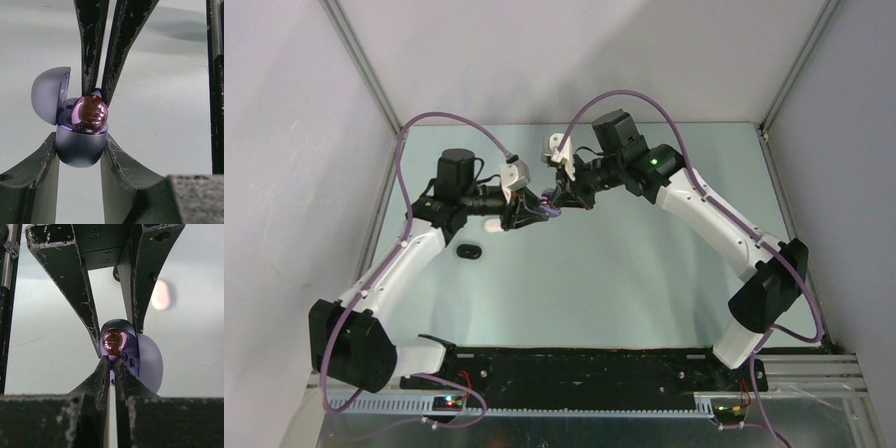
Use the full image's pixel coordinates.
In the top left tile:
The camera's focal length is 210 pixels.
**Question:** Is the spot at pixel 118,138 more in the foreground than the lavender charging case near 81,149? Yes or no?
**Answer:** No.

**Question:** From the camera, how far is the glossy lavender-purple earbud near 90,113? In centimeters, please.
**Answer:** 10.4 cm.

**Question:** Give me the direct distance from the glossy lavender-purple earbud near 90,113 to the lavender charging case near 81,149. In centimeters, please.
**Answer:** 2.0 cm.

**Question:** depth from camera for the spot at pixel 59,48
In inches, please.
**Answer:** 18.2 in.

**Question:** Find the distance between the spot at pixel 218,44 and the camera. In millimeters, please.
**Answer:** 509 mm.

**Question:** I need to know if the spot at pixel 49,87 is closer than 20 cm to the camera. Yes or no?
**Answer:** Yes.

